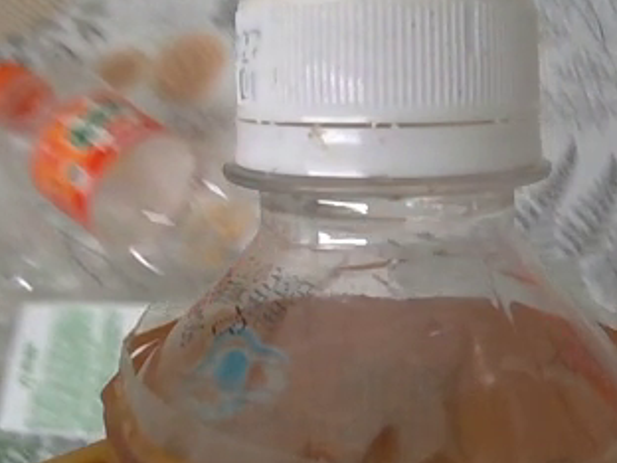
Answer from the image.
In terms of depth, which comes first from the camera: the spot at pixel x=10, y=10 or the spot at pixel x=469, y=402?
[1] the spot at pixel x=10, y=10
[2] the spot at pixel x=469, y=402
[2] the spot at pixel x=469, y=402
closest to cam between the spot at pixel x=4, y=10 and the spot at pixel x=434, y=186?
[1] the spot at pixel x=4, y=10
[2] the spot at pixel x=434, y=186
[2] the spot at pixel x=434, y=186
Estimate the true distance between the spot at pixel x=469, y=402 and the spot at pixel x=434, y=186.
0.019 m.
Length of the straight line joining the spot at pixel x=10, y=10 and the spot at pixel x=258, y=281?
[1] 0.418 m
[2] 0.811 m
[1] 0.418 m
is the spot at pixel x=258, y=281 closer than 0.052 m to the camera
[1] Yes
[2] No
[2] No
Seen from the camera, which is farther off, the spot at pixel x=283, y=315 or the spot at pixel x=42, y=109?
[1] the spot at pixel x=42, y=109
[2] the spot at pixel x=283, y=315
[1] the spot at pixel x=42, y=109
